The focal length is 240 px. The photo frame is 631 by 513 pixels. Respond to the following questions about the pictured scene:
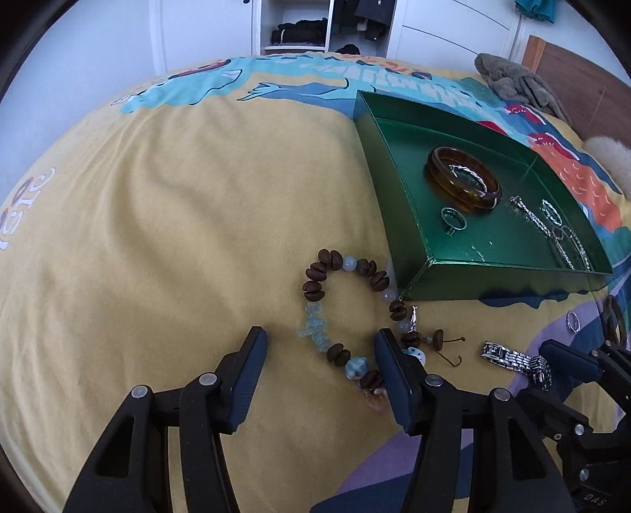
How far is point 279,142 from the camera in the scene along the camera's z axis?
0.595ft

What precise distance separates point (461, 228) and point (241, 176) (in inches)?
6.11

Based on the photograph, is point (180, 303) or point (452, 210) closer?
point (180, 303)

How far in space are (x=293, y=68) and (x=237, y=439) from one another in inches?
21.95

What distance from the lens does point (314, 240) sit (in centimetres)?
13.1

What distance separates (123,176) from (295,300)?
0.196 meters

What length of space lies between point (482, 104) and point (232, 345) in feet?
2.488

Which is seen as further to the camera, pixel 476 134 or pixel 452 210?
pixel 476 134

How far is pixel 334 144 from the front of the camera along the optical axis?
0.599 feet

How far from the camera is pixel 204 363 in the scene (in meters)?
0.094

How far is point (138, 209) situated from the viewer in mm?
134

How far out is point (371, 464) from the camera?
0.076m

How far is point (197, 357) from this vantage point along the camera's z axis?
0.310ft

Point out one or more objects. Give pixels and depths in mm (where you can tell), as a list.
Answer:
- wooden headboard (584, 75)
- green tray (513, 282): 106 mm
- grey cloth (517, 83)

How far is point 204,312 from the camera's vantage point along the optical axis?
0.106m

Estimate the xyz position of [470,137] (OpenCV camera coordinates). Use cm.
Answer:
(19.1, -16.8, 23.3)

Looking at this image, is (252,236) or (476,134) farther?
(476,134)

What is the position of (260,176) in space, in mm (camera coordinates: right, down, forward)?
(-41, -63, 156)
